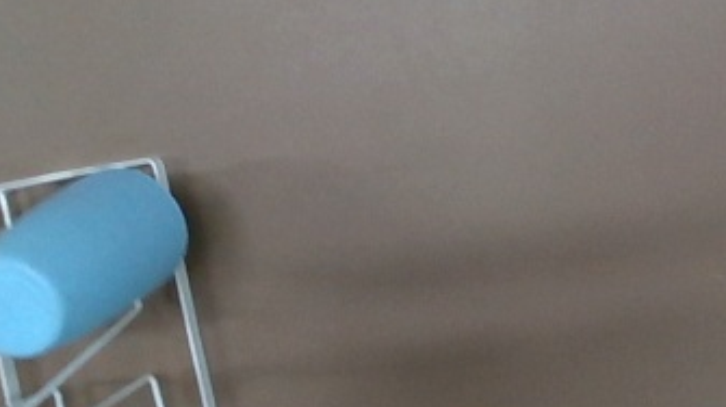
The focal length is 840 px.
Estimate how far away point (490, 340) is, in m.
0.553
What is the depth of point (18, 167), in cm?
54.9
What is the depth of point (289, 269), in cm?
55.1
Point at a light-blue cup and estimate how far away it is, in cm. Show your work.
Location: (105, 239)
Endpoints: (35, 208), (108, 321)
Size in pixels = sqrt((108 - 35)^2 + (321 - 208)^2) = 135 px
Real size: about 7.2 cm
Depth = focal length * real size / size in pixels = 840 * 7.2 / 135 = 44.8 cm
